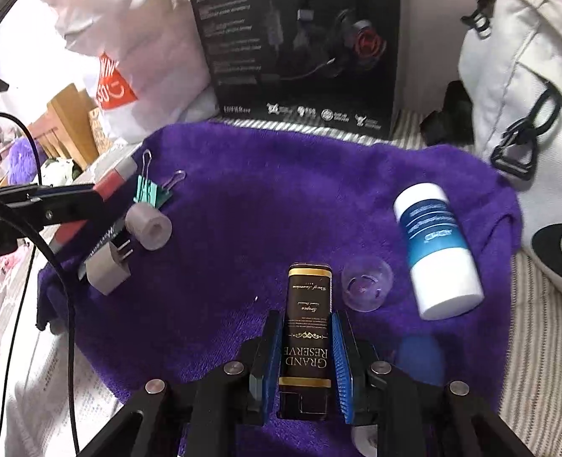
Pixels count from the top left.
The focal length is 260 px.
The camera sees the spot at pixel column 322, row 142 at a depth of 7.2 inches.
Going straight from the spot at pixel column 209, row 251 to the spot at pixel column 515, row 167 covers 8.2 inches.
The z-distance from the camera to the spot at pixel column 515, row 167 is 4.1 inches.
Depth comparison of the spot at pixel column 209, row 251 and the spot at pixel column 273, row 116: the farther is the spot at pixel column 273, row 116.
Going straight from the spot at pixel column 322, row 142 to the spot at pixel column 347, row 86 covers 3.1 inches.
